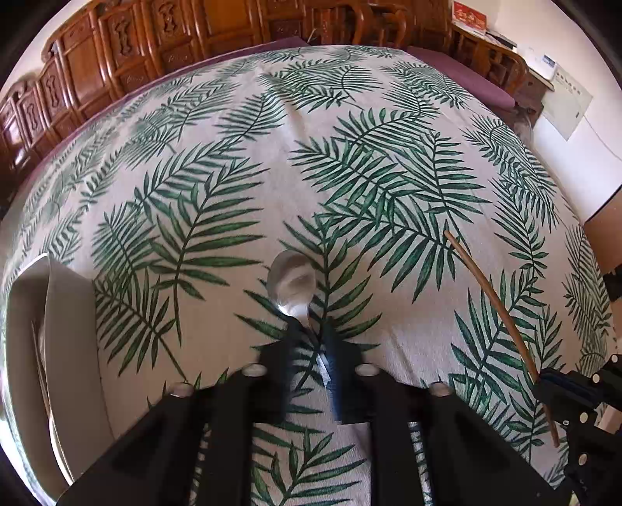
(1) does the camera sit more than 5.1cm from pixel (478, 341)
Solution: Yep
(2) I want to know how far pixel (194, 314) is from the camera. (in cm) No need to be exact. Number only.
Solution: 13
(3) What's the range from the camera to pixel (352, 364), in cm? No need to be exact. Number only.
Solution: 8
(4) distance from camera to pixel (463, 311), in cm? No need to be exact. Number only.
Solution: 13
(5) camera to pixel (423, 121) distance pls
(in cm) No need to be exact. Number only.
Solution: 21
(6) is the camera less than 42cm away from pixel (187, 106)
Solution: Yep
